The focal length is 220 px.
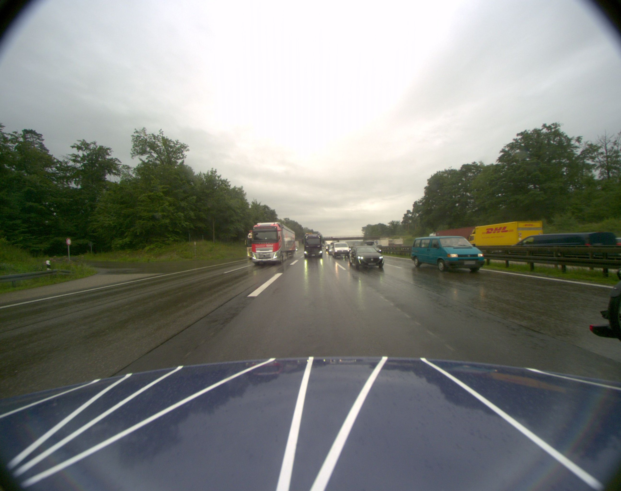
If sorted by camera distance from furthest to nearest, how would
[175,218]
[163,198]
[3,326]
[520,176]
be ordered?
[520,176] → [175,218] → [163,198] → [3,326]

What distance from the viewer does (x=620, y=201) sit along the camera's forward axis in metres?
33.1

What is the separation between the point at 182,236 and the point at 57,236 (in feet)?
94.6

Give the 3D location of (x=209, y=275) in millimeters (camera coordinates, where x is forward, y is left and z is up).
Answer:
(13849, 6488, -1773)

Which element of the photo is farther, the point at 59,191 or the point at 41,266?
the point at 59,191

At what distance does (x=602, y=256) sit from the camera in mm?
2396

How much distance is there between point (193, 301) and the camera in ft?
23.6

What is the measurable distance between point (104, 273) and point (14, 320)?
14262 millimetres

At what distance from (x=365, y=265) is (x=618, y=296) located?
11.6m

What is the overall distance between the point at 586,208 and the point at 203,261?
66.1 m

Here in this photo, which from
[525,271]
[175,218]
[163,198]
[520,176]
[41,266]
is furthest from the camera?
[520,176]

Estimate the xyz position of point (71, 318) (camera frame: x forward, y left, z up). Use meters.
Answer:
(5.75, 6.34, -1.85)

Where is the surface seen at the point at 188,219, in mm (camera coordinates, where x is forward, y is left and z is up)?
(35506, 20056, 4652)

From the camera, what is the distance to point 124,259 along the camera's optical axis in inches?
1136

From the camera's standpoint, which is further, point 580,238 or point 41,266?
point 41,266

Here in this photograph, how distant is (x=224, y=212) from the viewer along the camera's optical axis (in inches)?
1861

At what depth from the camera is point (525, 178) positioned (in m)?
45.2

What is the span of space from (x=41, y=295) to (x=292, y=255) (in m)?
22.6

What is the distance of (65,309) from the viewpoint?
21.6 ft

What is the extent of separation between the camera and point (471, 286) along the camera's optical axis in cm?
1093

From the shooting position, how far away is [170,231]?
3439 cm

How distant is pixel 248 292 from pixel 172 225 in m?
32.0

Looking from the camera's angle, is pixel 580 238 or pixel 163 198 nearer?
pixel 580 238
